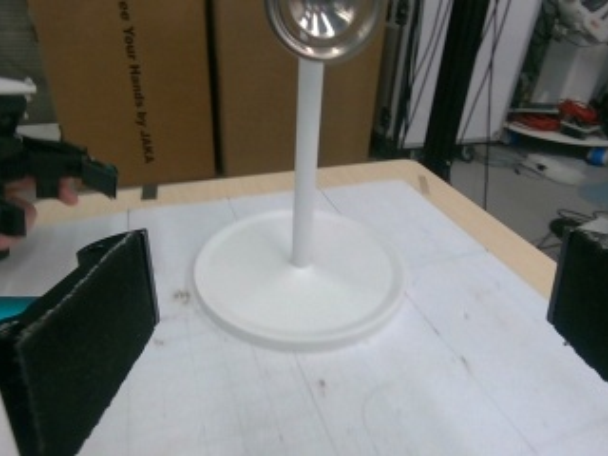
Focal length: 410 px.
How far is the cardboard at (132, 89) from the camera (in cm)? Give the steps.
Actual span ≈ 61.5 cm
Opposite edges: (52, 95), (207, 85)
Span in the image = √((207 - 52)² + (95 - 85)²) = 155 px
Depth = focal length × actual span / span in the image = 410 × 61.5 / 155 = 162.7 cm
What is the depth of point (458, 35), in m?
1.203
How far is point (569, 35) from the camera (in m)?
2.344
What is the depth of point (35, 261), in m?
0.420
